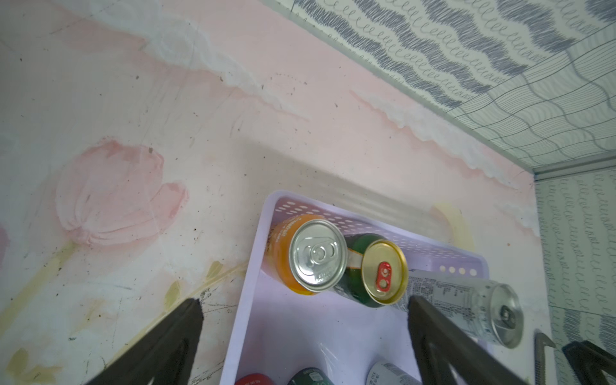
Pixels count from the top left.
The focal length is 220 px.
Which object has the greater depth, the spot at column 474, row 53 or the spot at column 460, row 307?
the spot at column 474, row 53

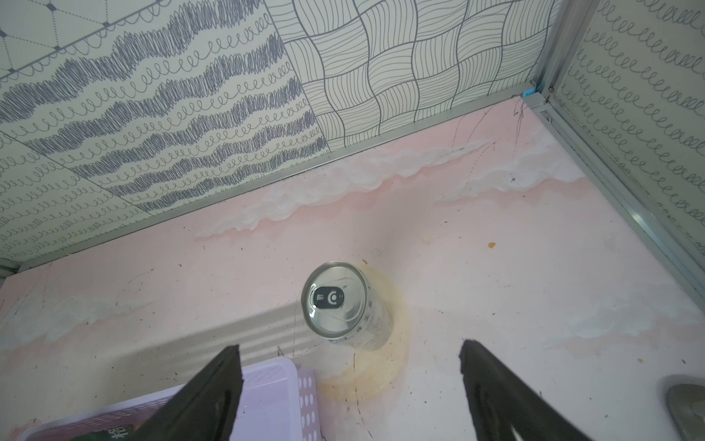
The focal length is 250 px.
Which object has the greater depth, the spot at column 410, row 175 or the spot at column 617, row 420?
the spot at column 410, row 175

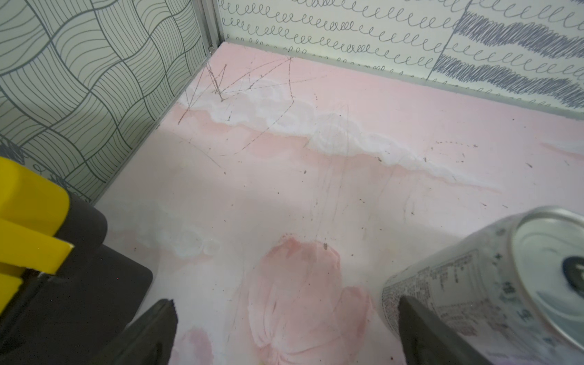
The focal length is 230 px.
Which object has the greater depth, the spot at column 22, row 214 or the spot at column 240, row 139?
the spot at column 240, row 139

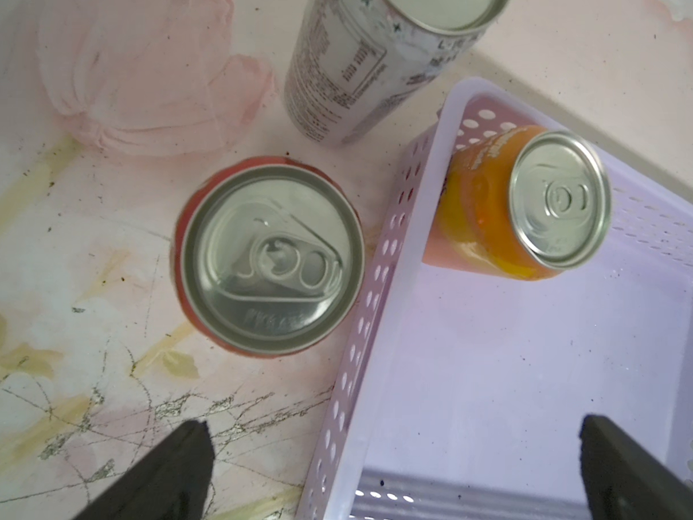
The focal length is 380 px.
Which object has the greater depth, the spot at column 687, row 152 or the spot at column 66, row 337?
the spot at column 687, row 152

